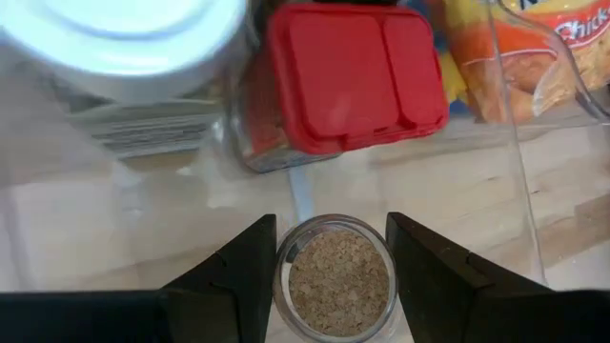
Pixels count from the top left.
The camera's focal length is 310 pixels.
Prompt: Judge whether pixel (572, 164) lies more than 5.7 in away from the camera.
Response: yes

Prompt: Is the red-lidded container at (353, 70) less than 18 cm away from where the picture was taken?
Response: yes

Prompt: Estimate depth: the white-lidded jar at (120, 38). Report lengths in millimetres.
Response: 49 mm

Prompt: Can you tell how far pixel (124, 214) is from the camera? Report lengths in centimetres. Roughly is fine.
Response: 14 cm

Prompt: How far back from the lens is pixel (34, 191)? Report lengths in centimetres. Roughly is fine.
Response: 13 cm

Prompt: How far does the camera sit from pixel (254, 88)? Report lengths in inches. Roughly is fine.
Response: 4 in

